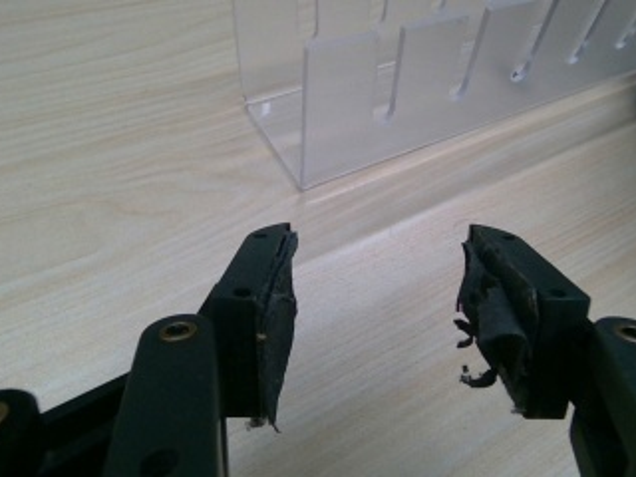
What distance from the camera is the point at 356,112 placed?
168mm

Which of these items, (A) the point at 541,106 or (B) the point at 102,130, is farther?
(A) the point at 541,106

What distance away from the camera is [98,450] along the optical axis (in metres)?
0.064

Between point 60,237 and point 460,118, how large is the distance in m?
0.181

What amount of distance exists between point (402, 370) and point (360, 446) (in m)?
0.029

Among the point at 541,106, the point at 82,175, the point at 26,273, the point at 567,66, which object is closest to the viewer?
the point at 26,273

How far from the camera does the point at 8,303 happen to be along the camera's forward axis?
15.7cm

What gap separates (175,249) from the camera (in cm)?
17.3

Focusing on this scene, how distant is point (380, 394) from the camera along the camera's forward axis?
0.143m

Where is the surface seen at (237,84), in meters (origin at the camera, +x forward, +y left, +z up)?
(0.234, 0.043, 0.083)

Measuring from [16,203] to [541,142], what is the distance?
0.807 feet

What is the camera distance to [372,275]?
0.557ft

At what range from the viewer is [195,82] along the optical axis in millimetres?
233

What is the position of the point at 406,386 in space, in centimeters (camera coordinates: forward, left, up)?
(14.5, -3.0, -5.0)

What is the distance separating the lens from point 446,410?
141mm

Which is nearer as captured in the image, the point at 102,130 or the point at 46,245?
the point at 46,245

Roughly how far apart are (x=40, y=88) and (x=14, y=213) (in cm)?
8.1

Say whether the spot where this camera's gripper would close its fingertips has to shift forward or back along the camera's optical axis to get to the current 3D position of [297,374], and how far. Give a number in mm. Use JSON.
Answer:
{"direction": "forward", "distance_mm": 34}

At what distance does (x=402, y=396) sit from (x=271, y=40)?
0.163 metres

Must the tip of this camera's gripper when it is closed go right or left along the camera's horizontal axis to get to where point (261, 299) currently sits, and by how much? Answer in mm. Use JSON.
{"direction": "left", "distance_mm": 26}

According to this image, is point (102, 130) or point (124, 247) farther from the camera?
point (102, 130)

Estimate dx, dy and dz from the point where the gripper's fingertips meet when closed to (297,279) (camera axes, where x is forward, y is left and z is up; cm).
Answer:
(5.5, 2.4, -0.8)

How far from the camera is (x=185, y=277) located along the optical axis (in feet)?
0.544

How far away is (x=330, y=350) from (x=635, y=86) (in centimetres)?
25.5

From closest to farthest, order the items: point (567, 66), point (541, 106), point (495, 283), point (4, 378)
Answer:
point (495, 283), point (4, 378), point (567, 66), point (541, 106)

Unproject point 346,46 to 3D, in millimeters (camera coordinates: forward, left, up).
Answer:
(142, -10, 63)

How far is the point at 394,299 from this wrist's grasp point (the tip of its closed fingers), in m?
0.055
